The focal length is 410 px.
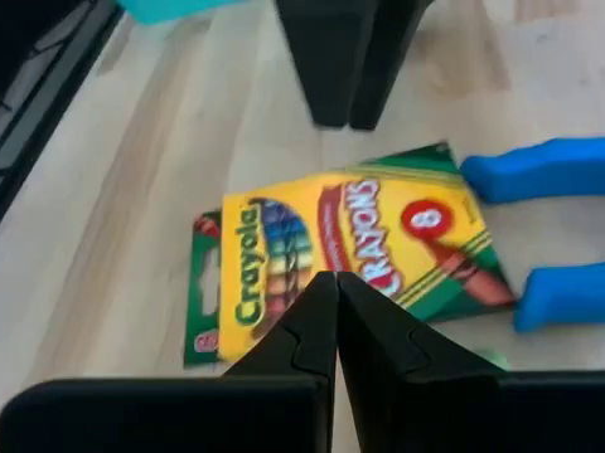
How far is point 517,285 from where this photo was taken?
134 millimetres

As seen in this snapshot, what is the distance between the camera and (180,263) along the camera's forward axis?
0.178 metres

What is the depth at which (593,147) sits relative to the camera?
0.135 metres

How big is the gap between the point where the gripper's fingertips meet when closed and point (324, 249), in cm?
4.2

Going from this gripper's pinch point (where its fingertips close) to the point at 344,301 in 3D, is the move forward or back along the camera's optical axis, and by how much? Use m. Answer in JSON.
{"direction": "back", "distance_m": 0.021}

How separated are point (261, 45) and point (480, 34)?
0.430ft

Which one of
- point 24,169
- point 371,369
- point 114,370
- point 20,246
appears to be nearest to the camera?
point 371,369

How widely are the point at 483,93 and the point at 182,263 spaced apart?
0.510ft

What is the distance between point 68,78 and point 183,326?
25.5cm

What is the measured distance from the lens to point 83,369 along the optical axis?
0.527 feet

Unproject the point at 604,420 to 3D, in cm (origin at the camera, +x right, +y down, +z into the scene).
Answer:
(2.6, 1.7, 3.5)

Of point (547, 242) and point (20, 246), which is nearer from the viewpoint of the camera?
point (547, 242)

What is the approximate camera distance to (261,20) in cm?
28.2

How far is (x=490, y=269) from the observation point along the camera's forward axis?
0.131m

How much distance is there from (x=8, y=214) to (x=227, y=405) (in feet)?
0.851

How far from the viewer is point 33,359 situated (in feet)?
0.558

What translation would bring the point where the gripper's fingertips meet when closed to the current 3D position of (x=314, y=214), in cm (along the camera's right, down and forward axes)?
(-0.6, -2.2, 5.2)

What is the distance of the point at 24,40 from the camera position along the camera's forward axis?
2.451 metres

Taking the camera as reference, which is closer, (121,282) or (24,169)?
(121,282)

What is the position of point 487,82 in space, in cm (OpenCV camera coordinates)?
(8.6, -6.7, 18.9)

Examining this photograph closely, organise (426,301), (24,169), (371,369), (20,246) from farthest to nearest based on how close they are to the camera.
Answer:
(24,169) > (20,246) > (426,301) > (371,369)

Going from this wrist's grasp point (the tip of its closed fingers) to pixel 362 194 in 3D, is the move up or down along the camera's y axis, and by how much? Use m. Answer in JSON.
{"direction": "up", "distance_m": 0.030}

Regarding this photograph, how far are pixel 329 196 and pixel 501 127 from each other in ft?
0.262

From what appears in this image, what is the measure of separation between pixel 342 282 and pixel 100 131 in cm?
22.2

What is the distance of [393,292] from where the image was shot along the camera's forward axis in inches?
5.31

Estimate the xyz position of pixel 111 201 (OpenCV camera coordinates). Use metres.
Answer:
(-0.100, -0.013, 0.215)

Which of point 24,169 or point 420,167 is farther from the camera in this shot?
point 24,169
